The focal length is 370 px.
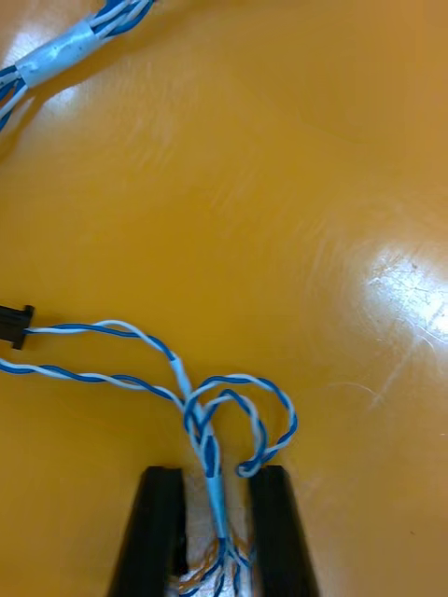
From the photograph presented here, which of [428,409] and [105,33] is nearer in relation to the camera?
[105,33]

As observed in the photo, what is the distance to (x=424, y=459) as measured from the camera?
0.104 meters

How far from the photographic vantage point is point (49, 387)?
95 mm

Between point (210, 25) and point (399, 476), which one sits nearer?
point (210, 25)

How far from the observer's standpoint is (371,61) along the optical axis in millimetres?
85

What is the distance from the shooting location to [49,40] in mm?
78

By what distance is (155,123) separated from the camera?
8.5cm

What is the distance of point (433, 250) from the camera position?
0.094m

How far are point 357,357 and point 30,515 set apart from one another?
0.326 feet

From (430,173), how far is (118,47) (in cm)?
8.0

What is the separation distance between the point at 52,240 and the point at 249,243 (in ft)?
0.157

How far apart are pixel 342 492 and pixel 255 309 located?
60mm

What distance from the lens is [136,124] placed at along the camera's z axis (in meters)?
0.085

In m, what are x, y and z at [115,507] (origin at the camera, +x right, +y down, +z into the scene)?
(-0.028, 0.058, 0.102)

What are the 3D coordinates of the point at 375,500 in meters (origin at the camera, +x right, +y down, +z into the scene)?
(0.046, 0.059, 0.106)

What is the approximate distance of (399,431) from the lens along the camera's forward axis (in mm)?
102

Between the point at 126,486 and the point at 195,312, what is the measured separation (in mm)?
53

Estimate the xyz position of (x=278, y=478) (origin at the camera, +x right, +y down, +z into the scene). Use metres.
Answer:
(0.016, 0.046, 0.092)

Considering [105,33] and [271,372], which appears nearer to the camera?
[105,33]

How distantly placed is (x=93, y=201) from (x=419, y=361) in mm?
94

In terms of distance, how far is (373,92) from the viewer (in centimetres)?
8.7
